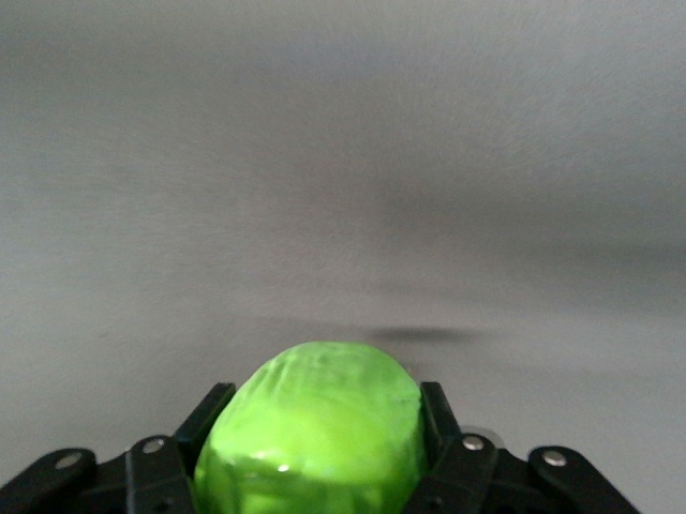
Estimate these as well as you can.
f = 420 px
Q1. closer one? the apple at (311, 429) / the spot at pixel (568, 180)
Answer in a sentence.
A1. The apple at (311, 429) is nearer the lens.

Q2. Camera distance of the spot at pixel (569, 38) (inches)? Answer in a sentence.
A2. The spot at pixel (569, 38) sits about 7 inches away.

Q3. Check whether the spot at pixel (338, 365) lies at a greater depth than the spot at pixel (496, 334). (Y/N)
A3. N

Q4. Depth of the spot at pixel (303, 432) from the viewer (inches)? Tell me briefly.
A4. 4 inches or so.

